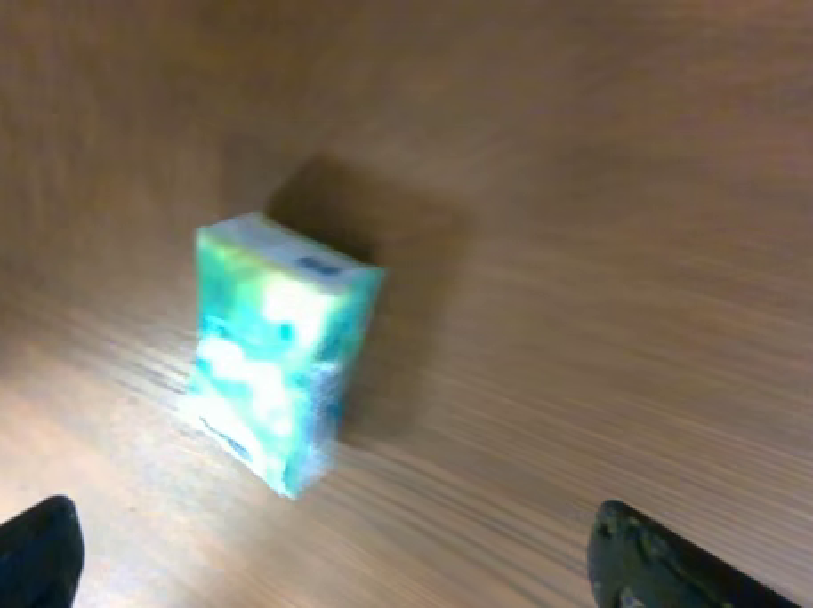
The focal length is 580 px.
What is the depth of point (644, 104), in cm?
12.3
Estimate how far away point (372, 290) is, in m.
0.173
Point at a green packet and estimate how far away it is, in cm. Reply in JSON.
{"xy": [289, 292], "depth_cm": 15.2}
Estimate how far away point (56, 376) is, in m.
0.301
